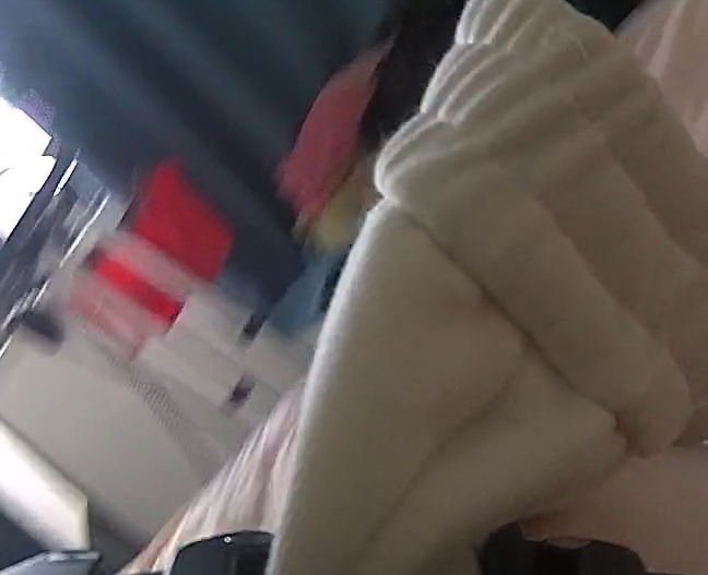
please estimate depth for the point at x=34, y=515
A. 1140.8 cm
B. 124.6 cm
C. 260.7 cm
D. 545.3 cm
B.
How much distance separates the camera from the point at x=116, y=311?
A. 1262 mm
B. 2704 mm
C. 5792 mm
A.
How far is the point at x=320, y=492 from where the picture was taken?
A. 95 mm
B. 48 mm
A.
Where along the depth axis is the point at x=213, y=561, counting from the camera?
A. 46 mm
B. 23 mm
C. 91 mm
C.
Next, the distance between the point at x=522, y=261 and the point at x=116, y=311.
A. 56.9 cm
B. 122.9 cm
B.
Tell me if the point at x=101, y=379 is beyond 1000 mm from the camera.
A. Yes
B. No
A.
